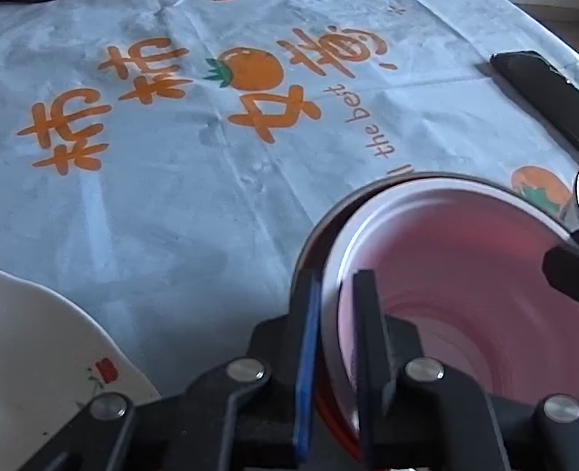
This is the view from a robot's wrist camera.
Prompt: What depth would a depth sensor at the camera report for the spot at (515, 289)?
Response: 6.5 inches

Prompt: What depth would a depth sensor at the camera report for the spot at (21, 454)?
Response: 5.2 inches

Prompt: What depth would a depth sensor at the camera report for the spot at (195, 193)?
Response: 9.0 inches

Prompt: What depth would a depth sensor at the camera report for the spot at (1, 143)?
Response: 9.1 inches

